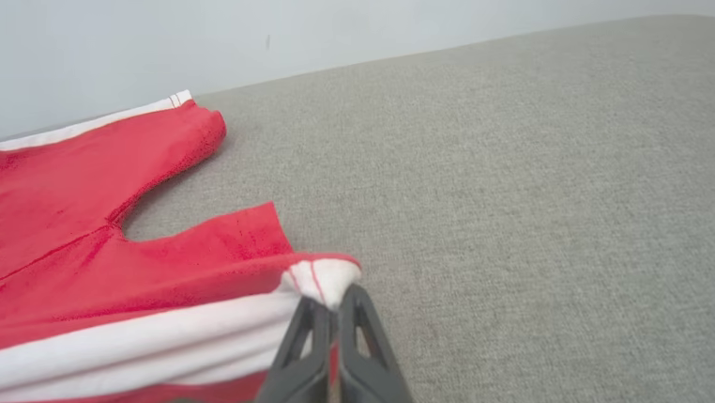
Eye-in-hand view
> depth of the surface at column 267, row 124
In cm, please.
32.0
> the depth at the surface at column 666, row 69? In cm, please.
30.1
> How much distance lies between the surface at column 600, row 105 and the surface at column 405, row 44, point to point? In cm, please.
34.2
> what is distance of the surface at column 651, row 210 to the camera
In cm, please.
19.5
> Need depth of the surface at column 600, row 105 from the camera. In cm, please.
27.0
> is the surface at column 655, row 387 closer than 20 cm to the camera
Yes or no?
yes
